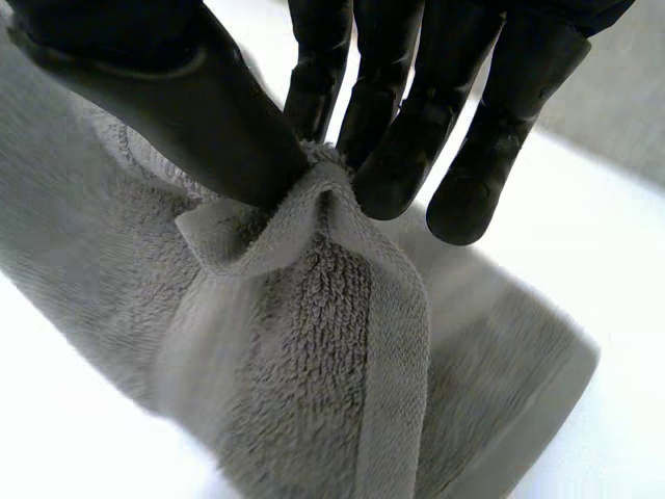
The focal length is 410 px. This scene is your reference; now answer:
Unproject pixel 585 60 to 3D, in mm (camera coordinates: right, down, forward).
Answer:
(326, -236, 515)

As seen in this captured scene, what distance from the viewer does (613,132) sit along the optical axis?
53.0cm

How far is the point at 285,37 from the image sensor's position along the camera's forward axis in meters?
0.59

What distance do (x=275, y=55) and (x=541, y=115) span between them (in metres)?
0.38

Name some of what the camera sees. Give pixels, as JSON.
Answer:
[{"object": "towel", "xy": [311, 342]}]

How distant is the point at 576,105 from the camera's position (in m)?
0.54

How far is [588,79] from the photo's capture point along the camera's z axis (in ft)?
1.71

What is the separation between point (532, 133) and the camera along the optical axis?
1.769 feet

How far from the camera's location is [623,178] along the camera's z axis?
510 millimetres

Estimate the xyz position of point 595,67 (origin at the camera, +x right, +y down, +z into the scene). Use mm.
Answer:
(337, -226, 512)

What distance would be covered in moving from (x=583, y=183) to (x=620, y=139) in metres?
0.12

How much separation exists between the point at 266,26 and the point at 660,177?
577 mm

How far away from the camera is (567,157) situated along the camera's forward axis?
51.4 centimetres

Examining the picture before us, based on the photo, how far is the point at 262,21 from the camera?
0.61 m
